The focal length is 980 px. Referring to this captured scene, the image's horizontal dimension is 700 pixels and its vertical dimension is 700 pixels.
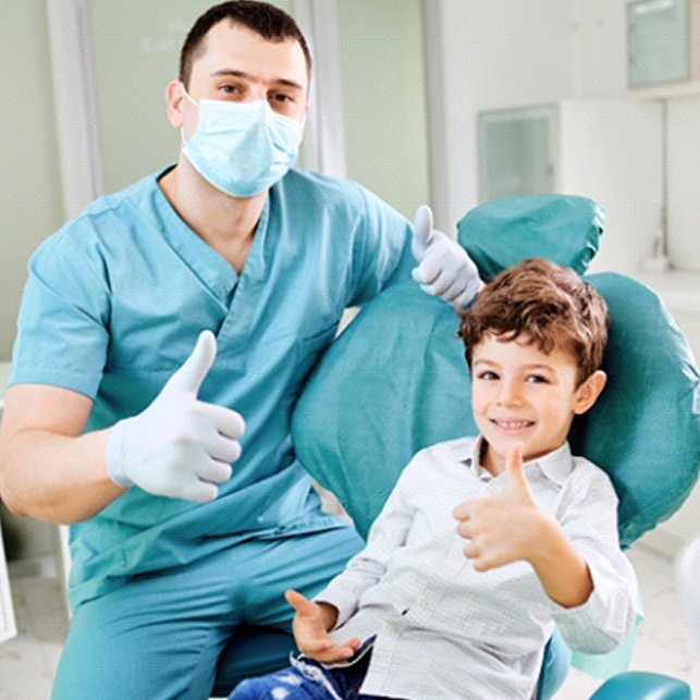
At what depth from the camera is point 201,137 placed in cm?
154

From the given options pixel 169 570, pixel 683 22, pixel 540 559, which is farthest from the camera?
pixel 683 22

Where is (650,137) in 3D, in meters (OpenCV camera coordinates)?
(0.98, -0.69, 3.21)

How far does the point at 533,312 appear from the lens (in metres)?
1.18

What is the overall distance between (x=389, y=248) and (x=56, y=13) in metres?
1.59

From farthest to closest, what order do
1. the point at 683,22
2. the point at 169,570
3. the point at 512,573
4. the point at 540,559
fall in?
the point at 683,22 → the point at 169,570 → the point at 512,573 → the point at 540,559

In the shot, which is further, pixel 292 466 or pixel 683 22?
pixel 683 22

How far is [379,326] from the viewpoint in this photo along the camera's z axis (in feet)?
4.85

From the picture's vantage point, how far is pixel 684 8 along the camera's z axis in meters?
2.75

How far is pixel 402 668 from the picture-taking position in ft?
3.77

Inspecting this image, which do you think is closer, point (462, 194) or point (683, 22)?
point (683, 22)

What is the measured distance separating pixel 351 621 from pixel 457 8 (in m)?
2.62

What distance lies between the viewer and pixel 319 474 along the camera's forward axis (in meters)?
1.49

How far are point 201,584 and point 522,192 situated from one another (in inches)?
84.7

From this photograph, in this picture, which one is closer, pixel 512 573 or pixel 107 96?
pixel 512 573

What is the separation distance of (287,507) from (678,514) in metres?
1.42

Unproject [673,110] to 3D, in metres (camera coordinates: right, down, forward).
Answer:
(1.04, -0.77, 3.18)

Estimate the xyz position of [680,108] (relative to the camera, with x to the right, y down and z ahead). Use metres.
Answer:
(1.06, -0.77, 3.14)

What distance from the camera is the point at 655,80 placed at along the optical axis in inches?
115

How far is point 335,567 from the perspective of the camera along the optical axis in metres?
1.55

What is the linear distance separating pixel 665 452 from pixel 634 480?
0.17 ft

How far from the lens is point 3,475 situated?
4.47ft

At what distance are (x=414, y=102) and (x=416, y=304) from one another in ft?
6.63
